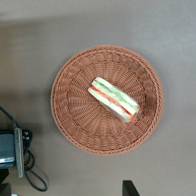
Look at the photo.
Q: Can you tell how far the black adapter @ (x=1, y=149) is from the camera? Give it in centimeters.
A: approximately 53.9 centimeters
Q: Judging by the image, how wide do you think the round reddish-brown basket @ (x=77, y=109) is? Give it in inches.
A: approximately 11.4 inches
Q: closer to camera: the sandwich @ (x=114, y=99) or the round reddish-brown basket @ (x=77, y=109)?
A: the sandwich
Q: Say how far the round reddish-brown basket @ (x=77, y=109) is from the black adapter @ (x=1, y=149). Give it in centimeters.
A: approximately 24.2 centimeters
